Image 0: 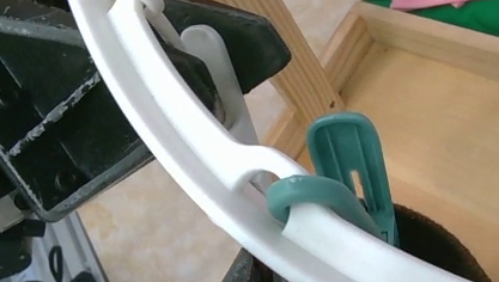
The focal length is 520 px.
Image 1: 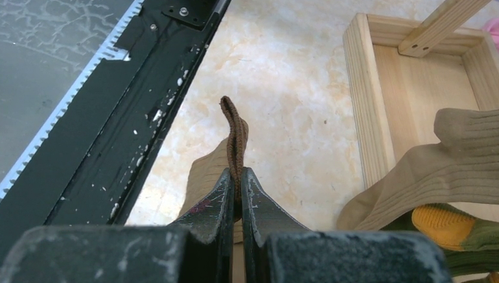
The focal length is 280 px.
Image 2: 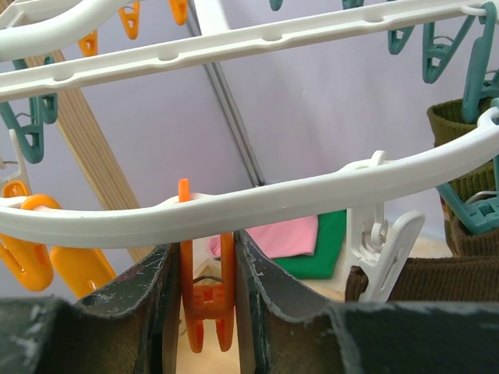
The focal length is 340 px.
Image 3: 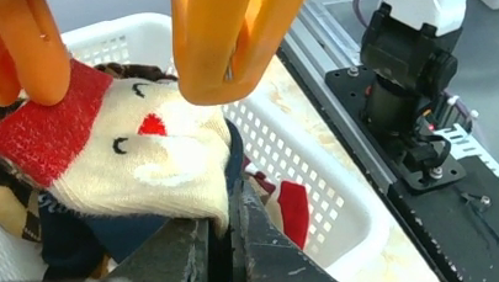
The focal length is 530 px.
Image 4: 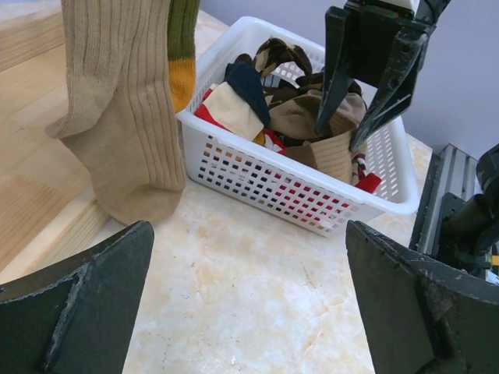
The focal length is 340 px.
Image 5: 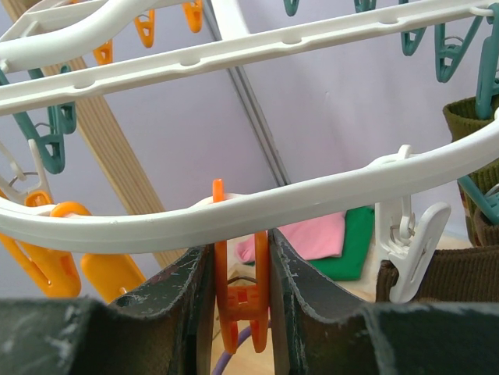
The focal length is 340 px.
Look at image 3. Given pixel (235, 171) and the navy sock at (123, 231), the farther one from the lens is the navy sock at (123, 231).
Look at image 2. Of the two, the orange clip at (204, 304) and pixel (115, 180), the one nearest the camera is the orange clip at (204, 304).
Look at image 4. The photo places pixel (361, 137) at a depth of 34.0 cm.
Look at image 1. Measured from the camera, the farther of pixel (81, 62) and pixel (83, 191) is pixel (81, 62).
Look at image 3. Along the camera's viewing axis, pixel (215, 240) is 10.2 cm out.
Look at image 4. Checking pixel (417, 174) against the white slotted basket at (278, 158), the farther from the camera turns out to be pixel (417, 174).
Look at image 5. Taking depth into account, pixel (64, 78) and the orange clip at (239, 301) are 16.0 cm apart.
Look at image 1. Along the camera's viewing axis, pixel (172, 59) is 40.6 cm out.
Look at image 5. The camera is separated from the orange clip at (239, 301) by 12.4 cm.
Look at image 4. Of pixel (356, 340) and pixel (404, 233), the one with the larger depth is pixel (404, 233).
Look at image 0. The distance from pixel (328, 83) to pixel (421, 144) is 10.9 cm.
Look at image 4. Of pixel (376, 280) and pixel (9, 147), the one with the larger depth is pixel (9, 147).
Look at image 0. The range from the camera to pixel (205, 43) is 13.4 cm.
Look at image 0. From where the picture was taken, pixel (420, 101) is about 50.9 cm away.
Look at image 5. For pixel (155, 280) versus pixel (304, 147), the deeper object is pixel (304, 147).
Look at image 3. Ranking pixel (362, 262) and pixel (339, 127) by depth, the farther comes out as pixel (339, 127).
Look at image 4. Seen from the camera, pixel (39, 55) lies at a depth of 45.0 cm.
